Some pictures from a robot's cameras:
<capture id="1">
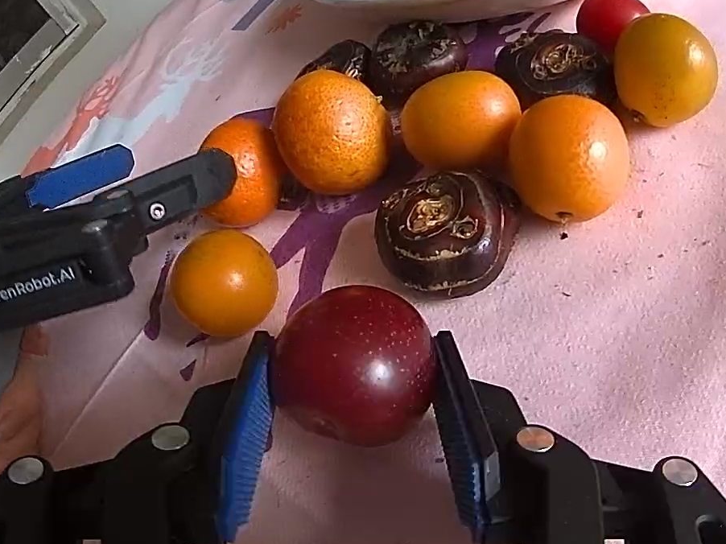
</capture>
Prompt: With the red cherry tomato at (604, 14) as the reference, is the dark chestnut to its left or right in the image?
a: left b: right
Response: a

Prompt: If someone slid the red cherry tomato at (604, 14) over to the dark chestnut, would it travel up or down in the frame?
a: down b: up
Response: a

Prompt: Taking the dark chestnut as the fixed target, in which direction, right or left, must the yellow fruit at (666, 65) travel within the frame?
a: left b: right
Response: a

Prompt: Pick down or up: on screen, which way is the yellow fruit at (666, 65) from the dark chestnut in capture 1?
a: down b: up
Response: b

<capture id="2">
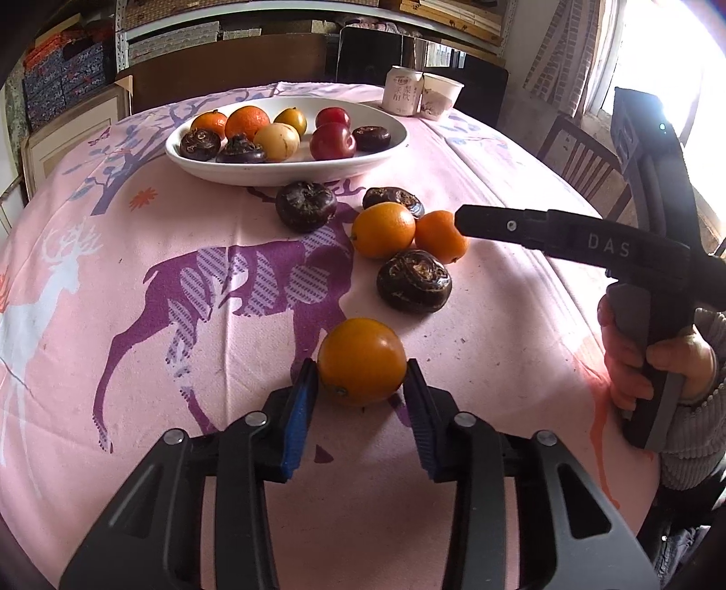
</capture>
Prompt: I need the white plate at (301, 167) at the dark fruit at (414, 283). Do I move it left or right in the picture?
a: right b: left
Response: a

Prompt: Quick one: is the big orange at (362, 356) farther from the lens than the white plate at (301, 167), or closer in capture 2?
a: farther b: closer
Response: b

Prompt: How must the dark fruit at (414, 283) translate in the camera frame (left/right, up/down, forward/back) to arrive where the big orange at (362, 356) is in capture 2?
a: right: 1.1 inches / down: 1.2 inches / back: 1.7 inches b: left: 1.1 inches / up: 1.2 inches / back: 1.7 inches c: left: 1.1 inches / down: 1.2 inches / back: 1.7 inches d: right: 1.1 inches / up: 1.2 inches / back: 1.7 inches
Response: c

